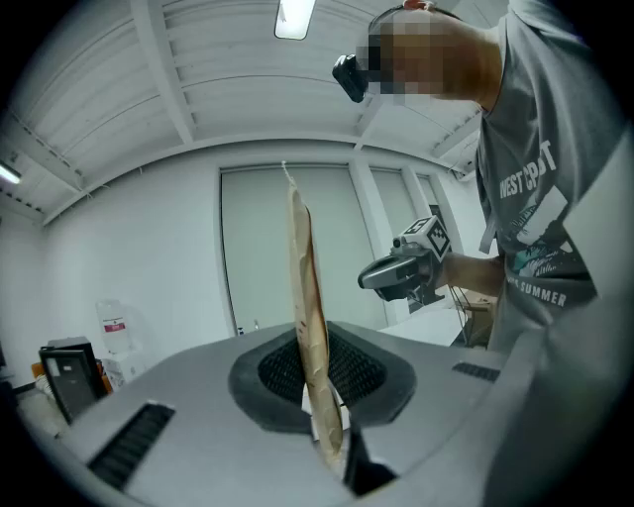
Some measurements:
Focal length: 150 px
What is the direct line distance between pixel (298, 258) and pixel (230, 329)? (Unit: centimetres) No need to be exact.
Approx. 136 centimetres
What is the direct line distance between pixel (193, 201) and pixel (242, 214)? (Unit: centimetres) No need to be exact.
Approx. 48 centimetres
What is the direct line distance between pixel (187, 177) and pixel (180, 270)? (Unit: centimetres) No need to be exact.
Approx. 92 centimetres
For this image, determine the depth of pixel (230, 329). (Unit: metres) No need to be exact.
Approx. 1.06 metres
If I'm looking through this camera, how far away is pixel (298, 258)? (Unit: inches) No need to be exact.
Approx. 3 inches
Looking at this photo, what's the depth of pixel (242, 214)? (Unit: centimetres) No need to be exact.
Approx. 136 centimetres
